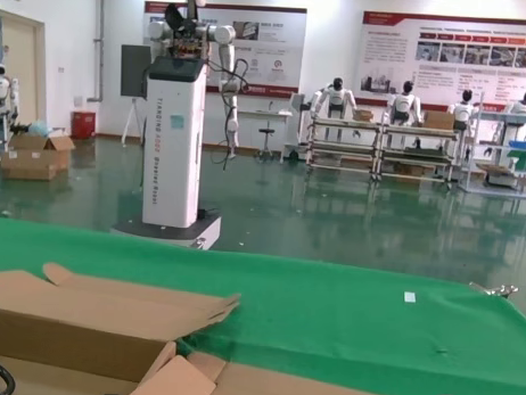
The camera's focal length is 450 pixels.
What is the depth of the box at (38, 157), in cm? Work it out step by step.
Actual size ~ 69.7 cm
Opposite edges: (2, 156), (68, 158)
Size in pixels = sqrt((68 - 2)**2 + (158 - 156)**2) = 66 px
Depth = focal length * actual size / size in pixels = 450 * 69.7 / 66 = 475.2 cm
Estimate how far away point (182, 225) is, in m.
2.656
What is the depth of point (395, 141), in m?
6.093
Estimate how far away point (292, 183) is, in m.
5.386
